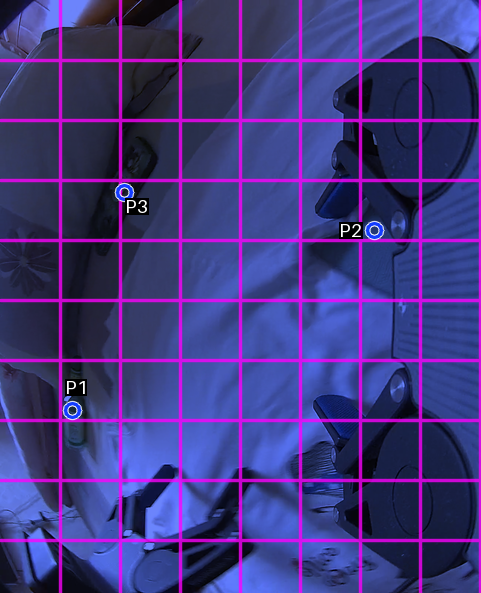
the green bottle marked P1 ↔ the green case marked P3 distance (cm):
42
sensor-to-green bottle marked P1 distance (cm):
43
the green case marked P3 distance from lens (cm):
30
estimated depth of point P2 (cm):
13
